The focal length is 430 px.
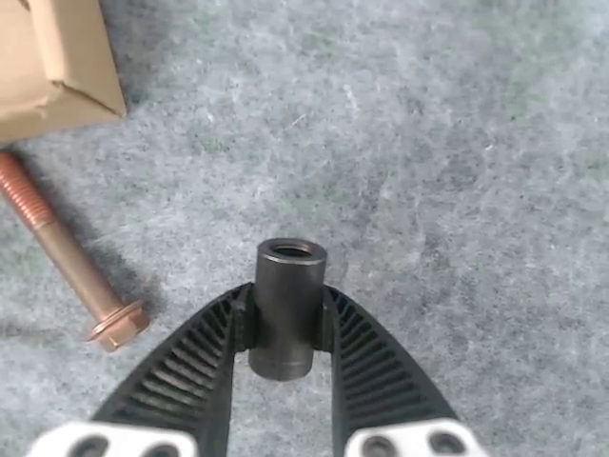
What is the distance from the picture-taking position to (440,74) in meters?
0.14

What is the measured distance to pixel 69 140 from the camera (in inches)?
5.79

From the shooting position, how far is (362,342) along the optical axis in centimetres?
10.4

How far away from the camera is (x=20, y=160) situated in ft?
0.48

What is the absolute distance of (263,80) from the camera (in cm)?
14.4

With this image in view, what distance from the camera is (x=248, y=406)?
154 mm

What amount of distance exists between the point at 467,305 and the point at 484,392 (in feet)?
0.11

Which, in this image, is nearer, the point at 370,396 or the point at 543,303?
the point at 370,396

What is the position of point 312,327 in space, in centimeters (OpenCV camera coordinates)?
(0.3, 2.9, 12.3)

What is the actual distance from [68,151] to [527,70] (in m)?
0.16

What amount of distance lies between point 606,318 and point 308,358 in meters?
0.11

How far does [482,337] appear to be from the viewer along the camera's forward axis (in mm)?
152

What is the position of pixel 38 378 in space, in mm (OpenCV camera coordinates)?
(-94, 55, 155)

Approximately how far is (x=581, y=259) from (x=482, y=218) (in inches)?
1.47

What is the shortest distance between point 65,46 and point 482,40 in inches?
4.88

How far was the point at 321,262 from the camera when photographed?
0.12 metres

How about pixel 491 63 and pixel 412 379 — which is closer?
pixel 412 379

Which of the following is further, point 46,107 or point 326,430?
point 326,430

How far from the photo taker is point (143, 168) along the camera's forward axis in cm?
14.8

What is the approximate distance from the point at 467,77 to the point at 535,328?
9.0 centimetres

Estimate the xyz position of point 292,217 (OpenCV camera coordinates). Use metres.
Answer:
(-0.003, -0.003, 0.149)
